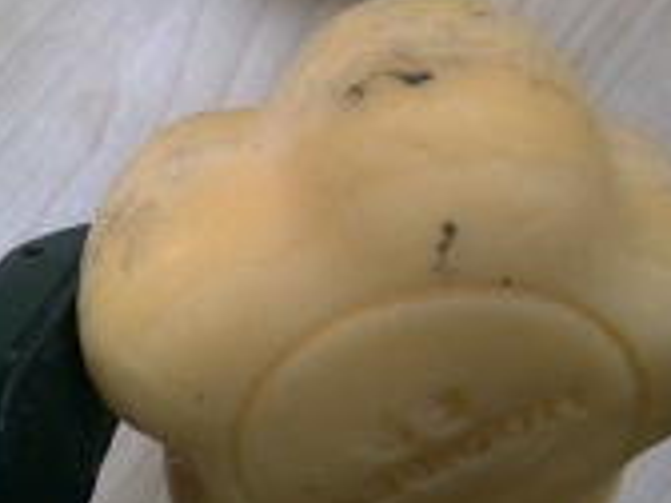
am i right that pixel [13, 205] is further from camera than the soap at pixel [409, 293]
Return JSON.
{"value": true}
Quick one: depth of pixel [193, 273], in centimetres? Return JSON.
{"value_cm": 6.2}
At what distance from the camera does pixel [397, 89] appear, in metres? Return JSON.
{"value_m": 0.061}
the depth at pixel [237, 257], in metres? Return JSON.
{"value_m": 0.062}
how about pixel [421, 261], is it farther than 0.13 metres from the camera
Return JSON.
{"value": false}
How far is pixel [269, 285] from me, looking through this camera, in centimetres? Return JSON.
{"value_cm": 6.2}
